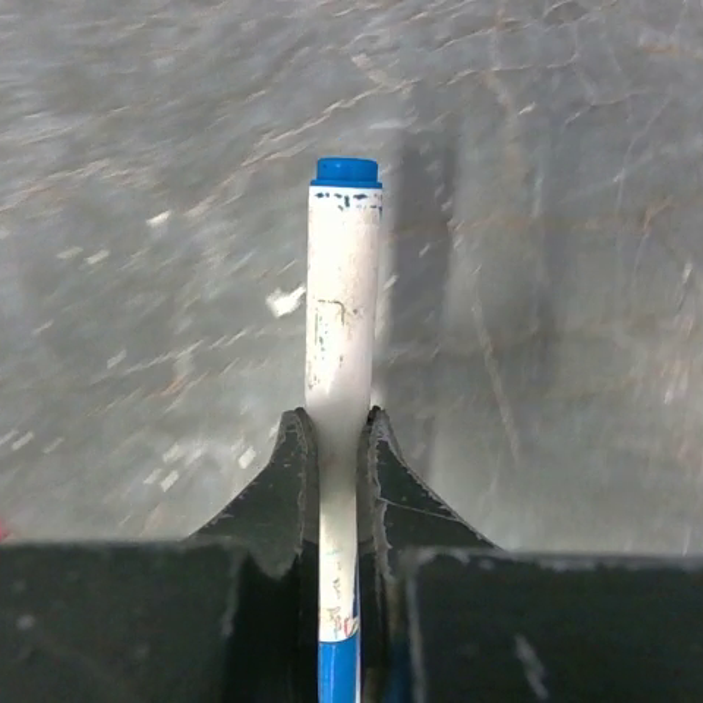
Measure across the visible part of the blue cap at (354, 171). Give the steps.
Physical span ≈ 1.2 cm
Opposite edges: (317, 170), (377, 173)
Apparent span = √((377 − 317)² + (173 − 170)²) = 60 px
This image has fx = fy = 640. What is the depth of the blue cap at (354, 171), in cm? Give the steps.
Depth = focal length × physical span ÷ apparent span = 640 × 1.2 ÷ 60 = 12.8 cm
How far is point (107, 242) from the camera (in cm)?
19.4
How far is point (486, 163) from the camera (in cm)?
15.4
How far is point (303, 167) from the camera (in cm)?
16.9
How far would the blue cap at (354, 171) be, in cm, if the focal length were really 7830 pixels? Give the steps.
Depth = focal length × physical span ÷ apparent span = 7830 × 1.2 ÷ 60 = 156.6 cm
